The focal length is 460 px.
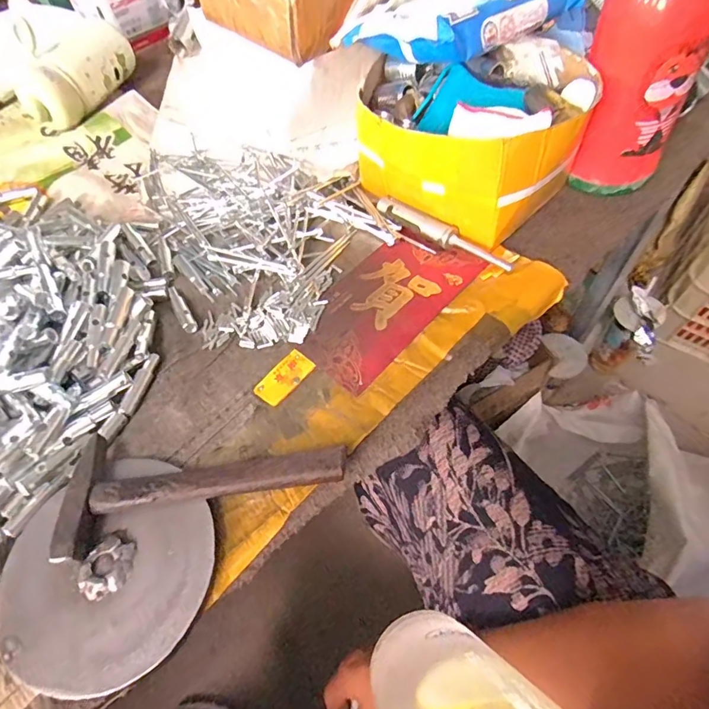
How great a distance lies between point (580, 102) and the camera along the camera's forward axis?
0.341 meters

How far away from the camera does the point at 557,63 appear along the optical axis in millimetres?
370

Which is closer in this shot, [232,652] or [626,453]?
[232,652]

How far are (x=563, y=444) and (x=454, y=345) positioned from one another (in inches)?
23.00

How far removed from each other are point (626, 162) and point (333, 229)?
25.8 centimetres

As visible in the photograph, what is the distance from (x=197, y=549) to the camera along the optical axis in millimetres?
273

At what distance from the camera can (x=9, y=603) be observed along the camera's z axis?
0.268 m

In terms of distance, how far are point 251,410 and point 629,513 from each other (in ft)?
2.538

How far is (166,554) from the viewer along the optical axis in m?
0.273

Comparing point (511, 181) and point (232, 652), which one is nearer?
point (511, 181)

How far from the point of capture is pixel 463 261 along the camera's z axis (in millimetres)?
382

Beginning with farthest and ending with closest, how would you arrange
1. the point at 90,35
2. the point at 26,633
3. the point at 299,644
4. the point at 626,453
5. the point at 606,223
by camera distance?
the point at 626,453
the point at 299,644
the point at 90,35
the point at 606,223
the point at 26,633

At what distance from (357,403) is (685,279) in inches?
33.17

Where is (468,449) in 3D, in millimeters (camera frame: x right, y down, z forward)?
(100, 83, 402)

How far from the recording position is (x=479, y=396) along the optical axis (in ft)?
2.309

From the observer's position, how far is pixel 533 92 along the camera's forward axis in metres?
0.342

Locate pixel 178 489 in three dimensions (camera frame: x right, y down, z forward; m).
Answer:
(-0.109, 0.083, 0.281)

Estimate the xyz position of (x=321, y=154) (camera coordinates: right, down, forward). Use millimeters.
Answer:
(-35, -210, 478)

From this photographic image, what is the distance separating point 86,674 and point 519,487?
0.327 meters

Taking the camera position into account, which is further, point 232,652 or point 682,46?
point 232,652

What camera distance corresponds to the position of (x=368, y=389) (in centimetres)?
33.0

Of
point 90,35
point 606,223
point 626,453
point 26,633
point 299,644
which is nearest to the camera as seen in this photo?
point 26,633

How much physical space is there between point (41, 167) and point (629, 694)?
2.366ft
